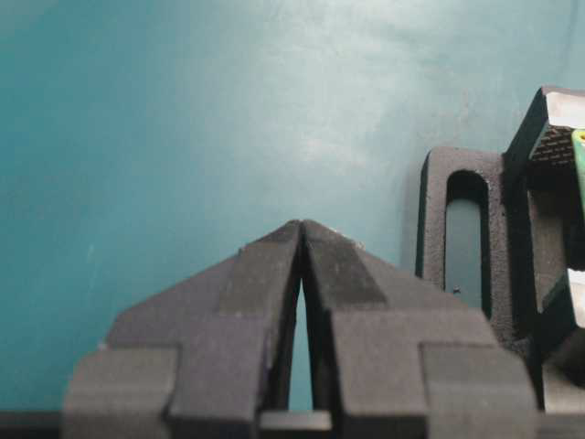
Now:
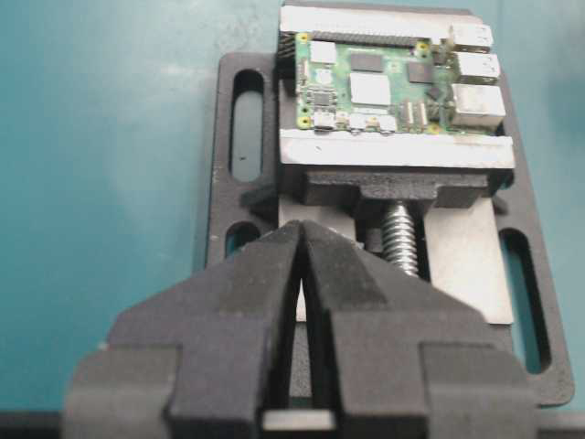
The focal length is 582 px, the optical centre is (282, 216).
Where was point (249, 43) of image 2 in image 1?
[459, 137]
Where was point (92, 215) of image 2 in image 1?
hidden
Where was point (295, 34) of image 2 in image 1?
[570, 131]
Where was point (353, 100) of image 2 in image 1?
out of view
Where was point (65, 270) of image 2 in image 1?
hidden
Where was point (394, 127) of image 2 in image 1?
out of view
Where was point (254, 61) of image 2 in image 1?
[473, 161]
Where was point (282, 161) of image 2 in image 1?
[578, 325]
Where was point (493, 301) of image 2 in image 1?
out of view
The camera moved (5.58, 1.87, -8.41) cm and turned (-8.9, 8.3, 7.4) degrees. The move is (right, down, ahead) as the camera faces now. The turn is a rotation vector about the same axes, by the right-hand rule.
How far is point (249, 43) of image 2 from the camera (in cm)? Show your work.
Same point in image 1: (459, 137)
Lens distortion: small
Without the rotation = (459, 137) rotated by (8.9, -8.3, -7.4) degrees = (358, 29)
Shift in x = 358 − 249 = 109 px
Pixels from centre = 358 − 282 = 76 px
Depth = (focal length × move right − pixels from centre × move ahead) / shift = (582 × 5.58 − 76 × (-8.41)) / 109 = (3247.56 − (-639.16)) / 109 = 3886.72 / 109 = 35.7 cm
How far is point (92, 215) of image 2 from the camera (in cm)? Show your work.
Same point in image 1: hidden, so can't triangulate
Depth ≈ 29.2 cm
